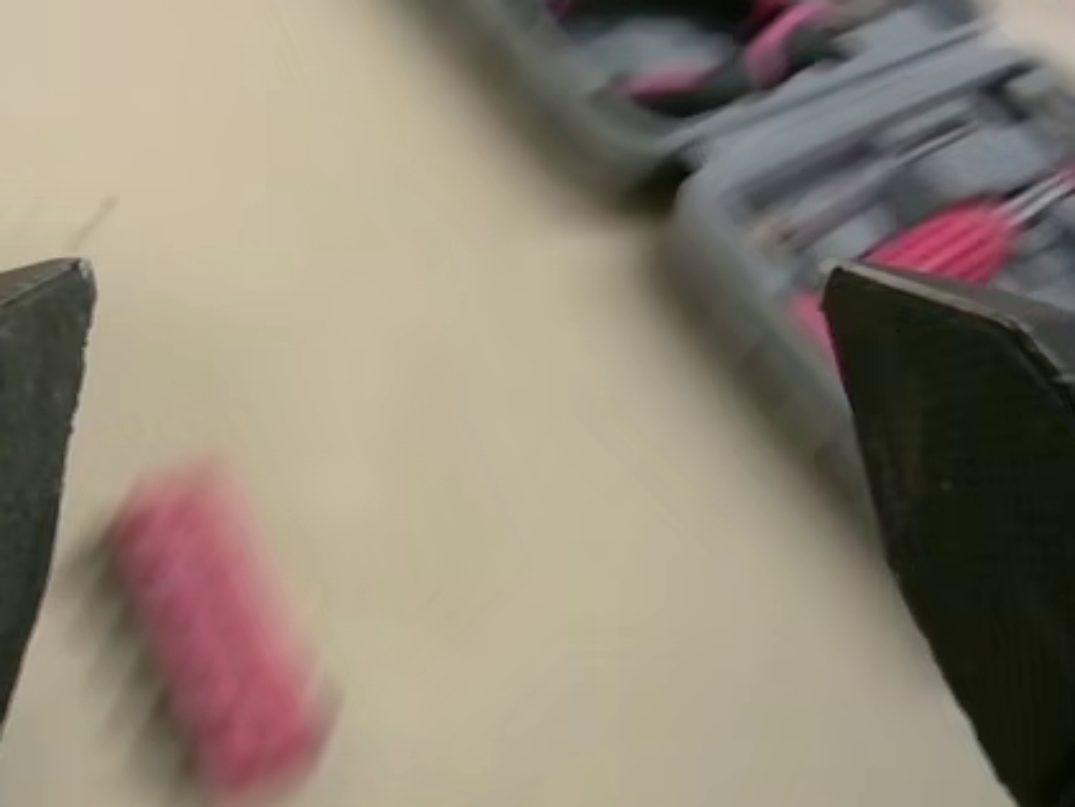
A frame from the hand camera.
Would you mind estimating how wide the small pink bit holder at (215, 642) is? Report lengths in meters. 0.023
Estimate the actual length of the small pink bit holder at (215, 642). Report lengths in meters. 0.058
